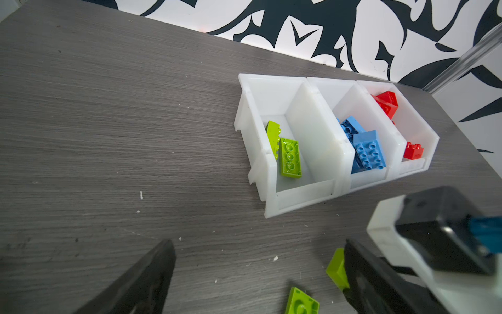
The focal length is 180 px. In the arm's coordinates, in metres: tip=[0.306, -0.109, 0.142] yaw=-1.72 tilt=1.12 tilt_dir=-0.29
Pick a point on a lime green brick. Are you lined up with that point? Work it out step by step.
Lime green brick: at (290, 152)
Spot straight below the gripper: (222, 270)
Offset right in the image ≈ 0.092 m
Offset up in the image ≈ 0.154 m
Image right, in the arm's axes = (cos(yaw), sin(yaw)) = (cos(-1.72), sin(-1.72)) = (-0.149, -0.989)
Image up, in the arm's axes = (-sin(yaw), cos(yaw)) = (0.989, -0.149)
Move = offset right × image right + offset up × image up = 0.092 × (-0.149, -0.989) + 0.154 × (0.989, -0.149) = (0.139, -0.114) m
Goal = tip + move = (0.306, -0.109) + (0.139, -0.114) = (0.445, -0.223) m
Length of the move = √(0.139² + (-0.114)²) = 0.180 m
Lined up (within 0.02 m)? 0.180 ≥ 0.02, so no
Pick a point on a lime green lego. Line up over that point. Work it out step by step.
Lime green lego: at (297, 303)
Spot straight below the gripper: (222, 270)
Offset right in the image ≈ 0.084 m
Offset up in the image ≈ -0.029 m
Image right, in the arm's axes = (cos(yaw), sin(yaw)) = (cos(-1.72), sin(-1.72)) = (-0.149, -0.989)
Image up, in the arm's axes = (-sin(yaw), cos(yaw)) = (0.989, -0.149)
Move = offset right × image right + offset up × image up = 0.084 × (-0.149, -0.989) + (-0.029) × (0.989, -0.149) = (-0.041, -0.079) m
Goal = tip + move = (0.306, -0.109) + (-0.041, -0.079) = (0.265, -0.188) m
Length of the move = √((-0.041)² + (-0.079)²) = 0.089 m
Lined up before the move (within 0.02 m)? 0.089 ≥ 0.02, so no
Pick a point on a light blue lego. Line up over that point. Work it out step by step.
Light blue lego: at (370, 155)
Spot straight below the gripper: (222, 270)
Offset right in the image ≈ 0.210 m
Offset up in the image ≈ 0.143 m
Image right, in the arm's axes = (cos(yaw), sin(yaw)) = (cos(-1.72), sin(-1.72)) = (-0.149, -0.989)
Image up, in the arm's axes = (-sin(yaw), cos(yaw)) = (0.989, -0.149)
Move = offset right × image right + offset up × image up = 0.210 × (-0.149, -0.989) + 0.143 × (0.989, -0.149) = (0.110, -0.229) m
Goal = tip + move = (0.306, -0.109) + (0.110, -0.229) = (0.416, -0.338) m
Length of the move = √(0.110² + (-0.229)²) = 0.254 m
Lined up before the move (within 0.02 m)? 0.254 ≥ 0.02, so no
